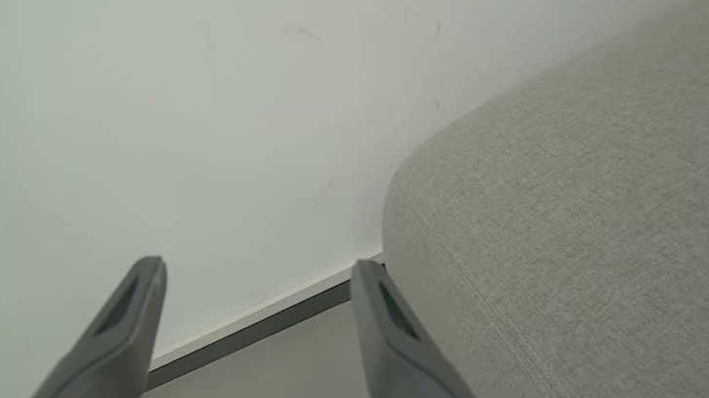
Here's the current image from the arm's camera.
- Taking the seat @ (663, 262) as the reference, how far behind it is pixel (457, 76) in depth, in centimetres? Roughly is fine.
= 43
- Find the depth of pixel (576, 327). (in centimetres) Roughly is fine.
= 24
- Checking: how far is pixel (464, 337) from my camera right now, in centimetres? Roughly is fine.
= 30
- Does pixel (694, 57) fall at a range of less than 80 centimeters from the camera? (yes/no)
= Yes
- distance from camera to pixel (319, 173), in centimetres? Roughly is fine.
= 68
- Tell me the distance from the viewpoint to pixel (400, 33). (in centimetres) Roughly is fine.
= 63
